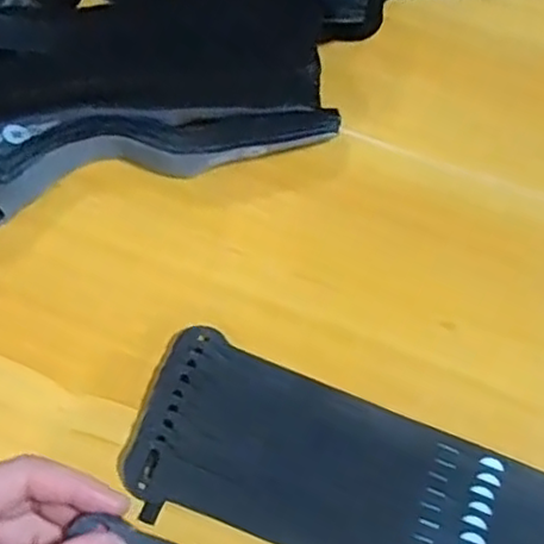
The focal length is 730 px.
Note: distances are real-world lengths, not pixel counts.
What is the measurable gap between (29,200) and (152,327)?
0.095 m

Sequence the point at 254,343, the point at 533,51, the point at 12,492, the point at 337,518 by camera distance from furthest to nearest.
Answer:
the point at 533,51
the point at 254,343
the point at 337,518
the point at 12,492

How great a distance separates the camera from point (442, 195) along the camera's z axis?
38.5cm

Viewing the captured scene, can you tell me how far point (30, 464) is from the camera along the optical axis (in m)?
0.280

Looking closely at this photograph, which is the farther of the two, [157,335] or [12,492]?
[157,335]

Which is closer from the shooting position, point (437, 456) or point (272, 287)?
point (437, 456)

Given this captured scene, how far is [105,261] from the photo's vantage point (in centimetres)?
39.0

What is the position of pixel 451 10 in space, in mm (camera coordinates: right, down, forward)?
(105, -153, 429)

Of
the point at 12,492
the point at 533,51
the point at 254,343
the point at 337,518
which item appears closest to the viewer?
the point at 12,492

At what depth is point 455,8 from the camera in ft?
1.410

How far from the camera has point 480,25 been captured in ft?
1.395

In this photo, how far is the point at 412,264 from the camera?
37.4 centimetres

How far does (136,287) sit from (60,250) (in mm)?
45

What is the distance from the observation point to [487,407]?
341mm

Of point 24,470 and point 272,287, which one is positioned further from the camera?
point 272,287

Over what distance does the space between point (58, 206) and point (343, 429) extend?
19.0cm

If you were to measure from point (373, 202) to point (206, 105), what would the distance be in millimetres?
104

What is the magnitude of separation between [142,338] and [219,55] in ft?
0.518

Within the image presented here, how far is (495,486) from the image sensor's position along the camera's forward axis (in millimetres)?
326

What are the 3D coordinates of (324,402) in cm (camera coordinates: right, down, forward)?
(2.5, 6.3, 34.7)

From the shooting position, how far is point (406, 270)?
374 mm

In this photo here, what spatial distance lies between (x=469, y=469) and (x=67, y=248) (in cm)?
23.2

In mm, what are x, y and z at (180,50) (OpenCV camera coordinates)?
(-50, -120, 407)
